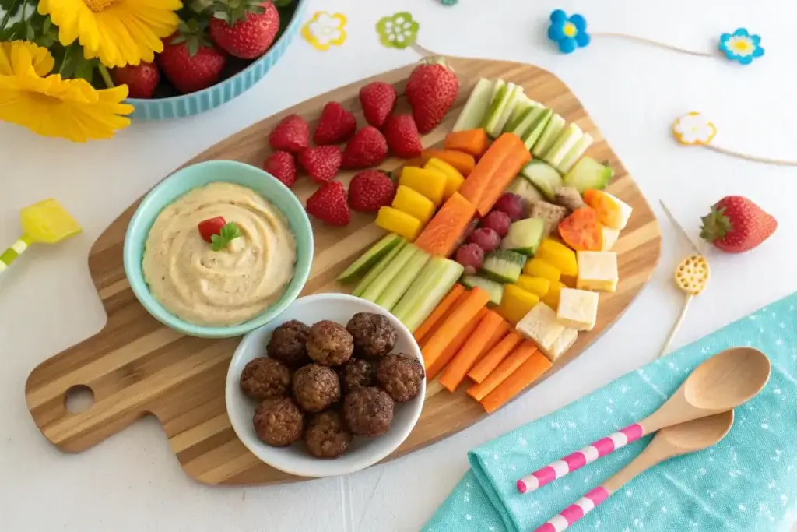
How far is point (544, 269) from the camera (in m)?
0.835
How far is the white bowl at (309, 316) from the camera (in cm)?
77.0
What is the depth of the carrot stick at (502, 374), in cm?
81.4
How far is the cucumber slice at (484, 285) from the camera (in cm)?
83.4
